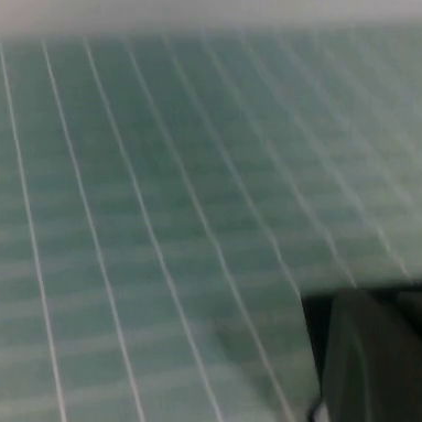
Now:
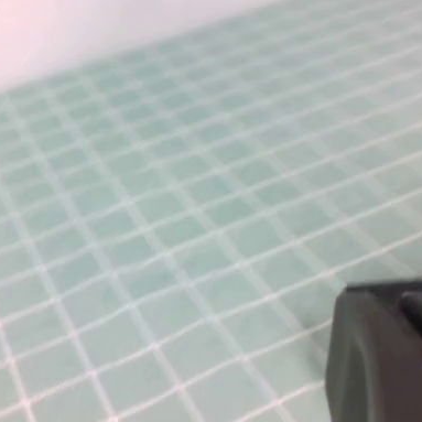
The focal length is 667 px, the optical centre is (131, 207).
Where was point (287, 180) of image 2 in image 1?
[302, 220]
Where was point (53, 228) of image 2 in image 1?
[58, 199]
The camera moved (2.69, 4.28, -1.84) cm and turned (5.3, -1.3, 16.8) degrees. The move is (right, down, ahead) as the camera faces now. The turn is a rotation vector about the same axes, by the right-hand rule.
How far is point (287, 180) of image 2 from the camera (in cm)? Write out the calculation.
Match in image 1: (302, 220)
Lens distortion: small
Without the rotation = (302, 220) rotated by (-5.3, 1.3, -16.8) degrees = (324, 229)
Disparity in y = 229 - 180 = 49 px
Pixels from centre = 229 - 207 = 22 px
Depth = (focal length · move down - pixels from centre · move ahead) / disparity = (667 · 4.28 - 22 · (-1.84)) / 49 = (2854.76 - (-40.48)) / 49 = 2895.24 / 49 = 59.1 cm
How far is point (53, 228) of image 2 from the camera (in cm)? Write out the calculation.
Match in image 1: (58, 199)
Lens distortion: small
Without the rotation = (58, 199) rotated by (-5.3, 1.3, -16.8) degrees = (83, 279)
Disparity in y = 279 - 228 = 51 px
Pixels from centre = 279 - 207 = 72 px
Depth = (focal length · move down - pixels from centre · move ahead) / disparity = (667 · 4.28 - 72 · (-1.84)) / 51 = (2854.76 - (-132.48)) / 51 = 2987.24 / 51 = 58.6 cm
